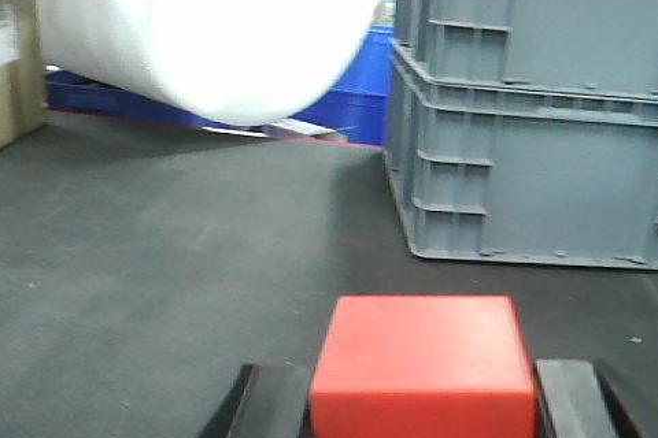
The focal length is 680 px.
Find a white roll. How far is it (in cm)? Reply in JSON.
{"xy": [209, 26], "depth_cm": 118.0}
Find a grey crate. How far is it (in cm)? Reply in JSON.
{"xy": [584, 101], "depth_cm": 81.7}
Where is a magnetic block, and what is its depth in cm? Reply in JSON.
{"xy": [422, 431], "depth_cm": 9.9}
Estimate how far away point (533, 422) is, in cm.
9.9
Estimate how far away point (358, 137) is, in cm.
172.0
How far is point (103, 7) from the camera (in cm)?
114.2
